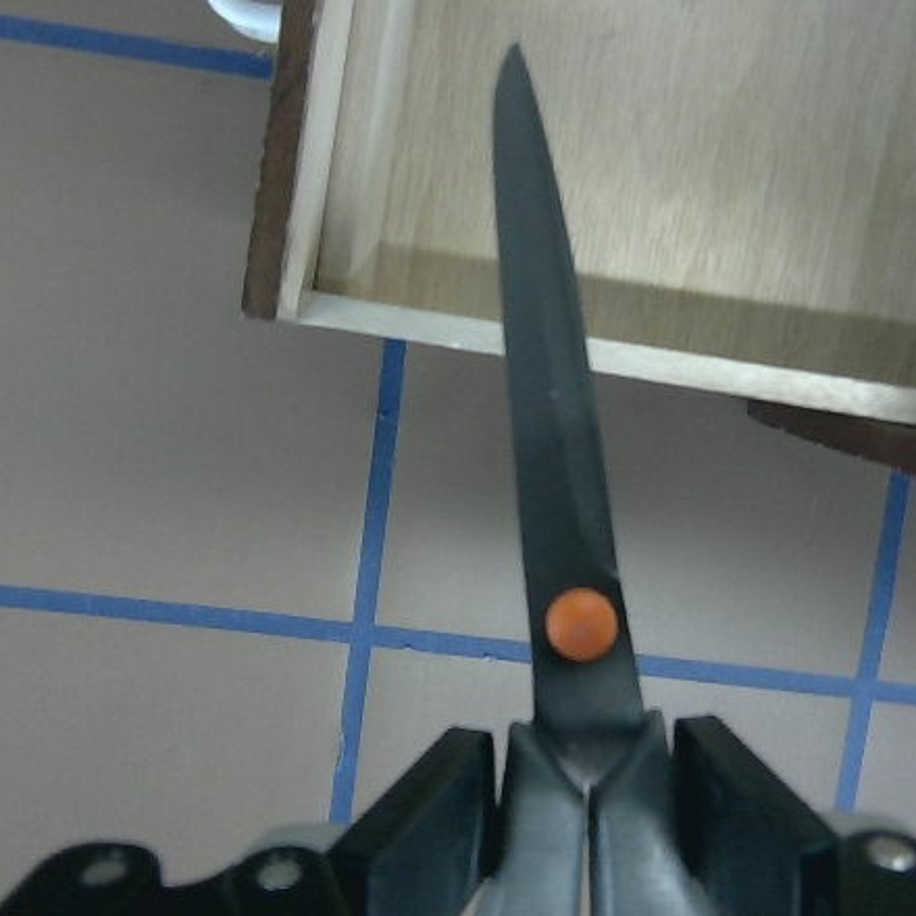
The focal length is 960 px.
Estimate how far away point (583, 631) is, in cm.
13.8
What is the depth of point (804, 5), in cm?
30.0
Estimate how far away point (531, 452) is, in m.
0.14
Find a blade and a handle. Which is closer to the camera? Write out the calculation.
Blade: pixel (550, 390), depth: about 14.0 cm
Handle: pixel (255, 19), depth: about 27.4 cm
Depths: 14.0 < 27.4
Closer: blade
